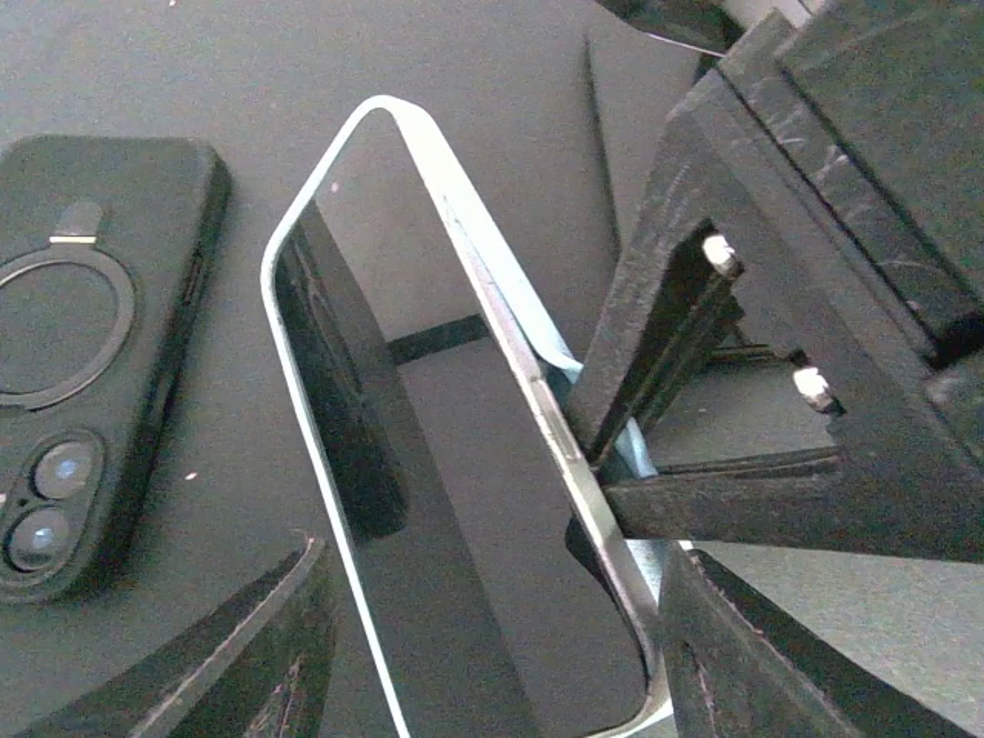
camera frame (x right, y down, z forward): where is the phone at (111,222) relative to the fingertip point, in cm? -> (-12.2, -8.1, 9.5)
